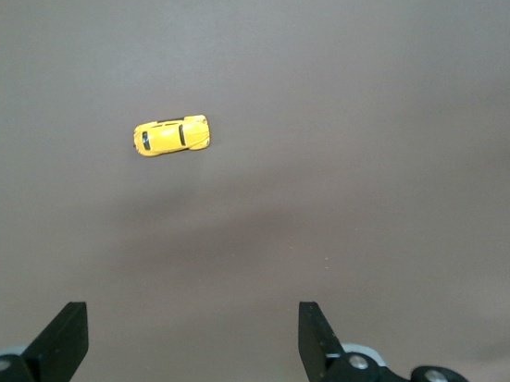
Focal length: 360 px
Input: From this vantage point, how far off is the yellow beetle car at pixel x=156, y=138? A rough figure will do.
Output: roughly 48 cm
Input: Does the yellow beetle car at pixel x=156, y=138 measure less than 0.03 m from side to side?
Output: no
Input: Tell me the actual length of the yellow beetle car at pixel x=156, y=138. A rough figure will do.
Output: roughly 10 cm
